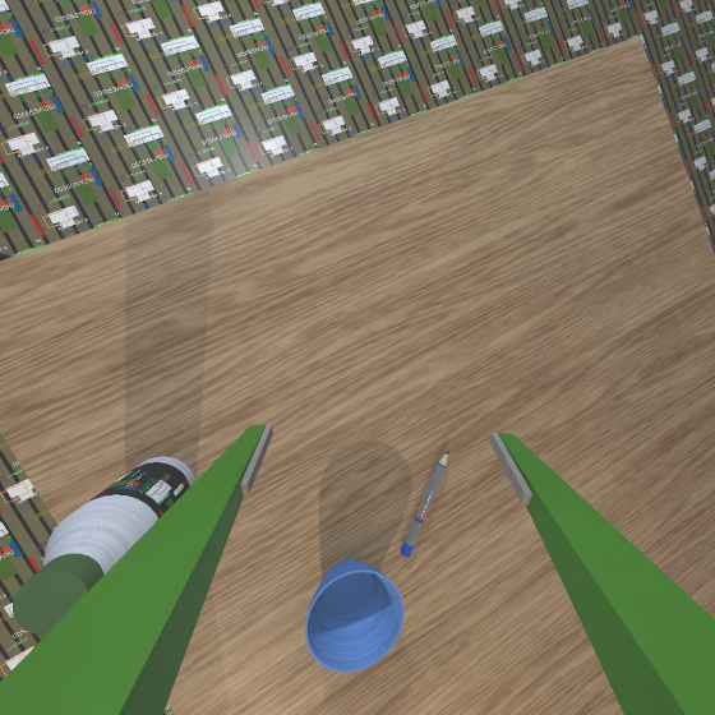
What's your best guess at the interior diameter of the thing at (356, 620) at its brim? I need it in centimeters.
8.1
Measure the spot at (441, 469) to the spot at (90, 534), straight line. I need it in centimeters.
27.2
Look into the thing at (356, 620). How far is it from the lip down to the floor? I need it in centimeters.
3.8
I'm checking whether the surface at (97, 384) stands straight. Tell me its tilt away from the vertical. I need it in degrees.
90
